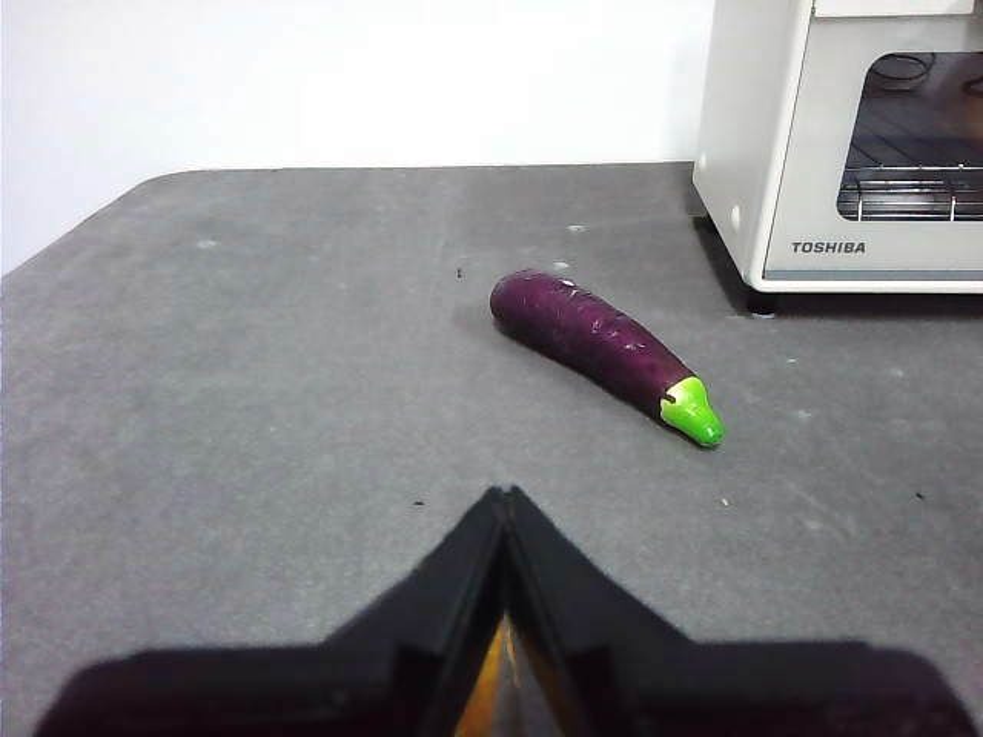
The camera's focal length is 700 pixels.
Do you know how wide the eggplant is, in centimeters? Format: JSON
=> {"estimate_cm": 3.9}
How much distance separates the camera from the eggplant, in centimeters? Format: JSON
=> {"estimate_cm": 36.6}
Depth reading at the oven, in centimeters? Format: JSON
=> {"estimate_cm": 38.5}
